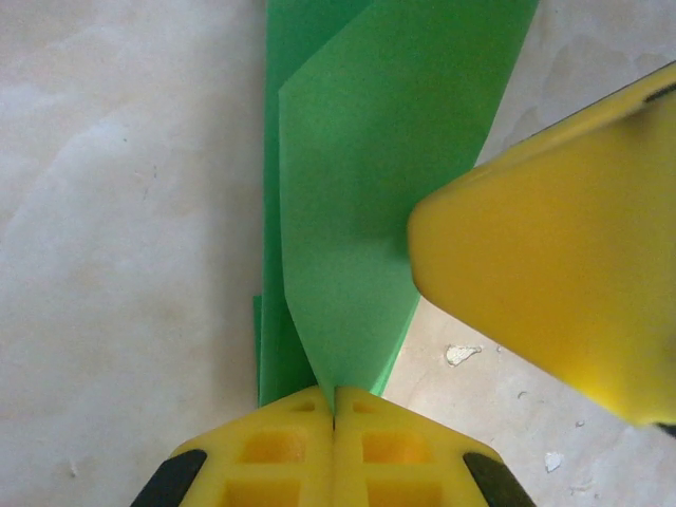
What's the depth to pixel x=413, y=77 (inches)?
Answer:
3.5 in
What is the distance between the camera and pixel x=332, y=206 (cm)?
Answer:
8.4 cm
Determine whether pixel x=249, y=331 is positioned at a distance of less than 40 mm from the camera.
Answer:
nope
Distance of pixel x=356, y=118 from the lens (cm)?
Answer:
8.4 cm
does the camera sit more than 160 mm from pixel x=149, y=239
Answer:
nope
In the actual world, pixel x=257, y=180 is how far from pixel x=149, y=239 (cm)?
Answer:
2.5 cm
